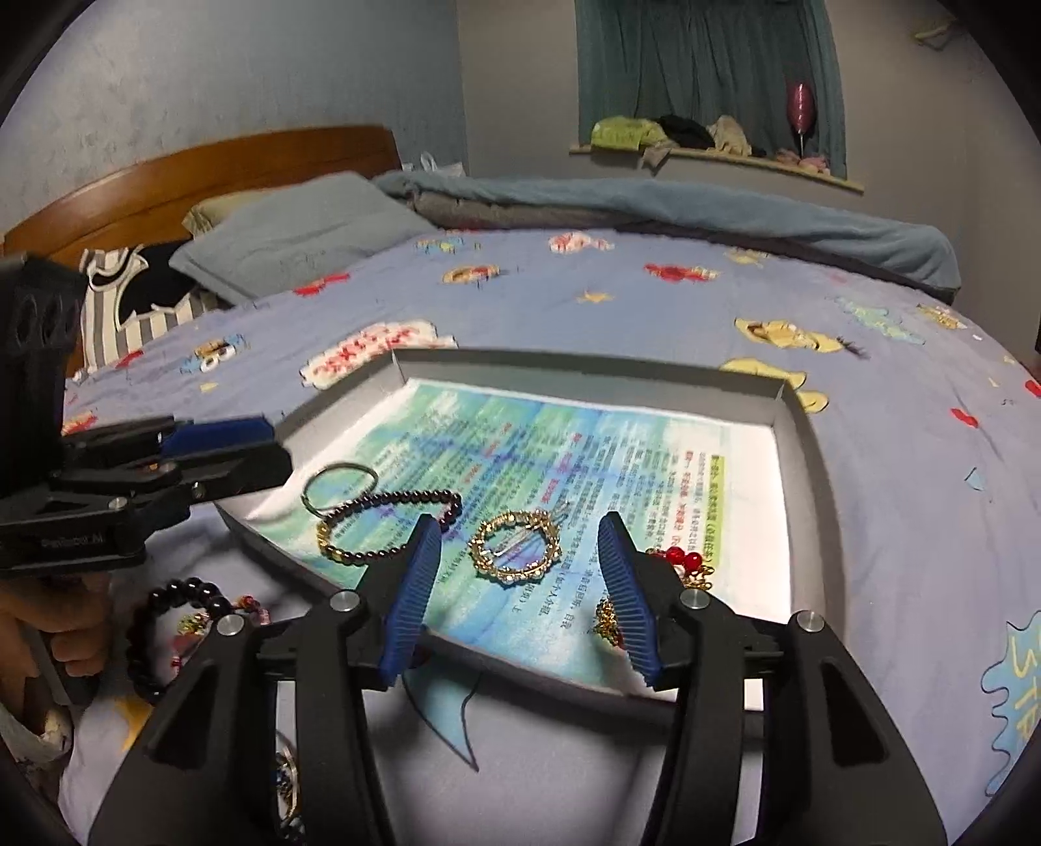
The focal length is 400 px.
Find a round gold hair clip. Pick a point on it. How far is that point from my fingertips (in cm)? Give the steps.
Where the fingertips would meet: at (518, 538), depth ≈ 12.9 cm
Round gold hair clip: at (537, 521), depth ≈ 18.2 cm
Forward = object depth - fingertip depth = 18.2 - 12.9 = 5.3 cm
Right of the fingertips ≈ 0.9 cm
Down from the fingertips ≈ 0.7 cm
Straight-line distance = sqrt(forward^2 + right^2 + down^2) = sqrt(5.3^2 + 0.9^2 + 0.7^2) = 5.4 cm
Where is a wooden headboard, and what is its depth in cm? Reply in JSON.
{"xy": [291, 157], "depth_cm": 103.1}
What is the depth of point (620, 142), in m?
1.610
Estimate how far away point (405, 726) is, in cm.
10.4
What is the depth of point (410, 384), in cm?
31.3
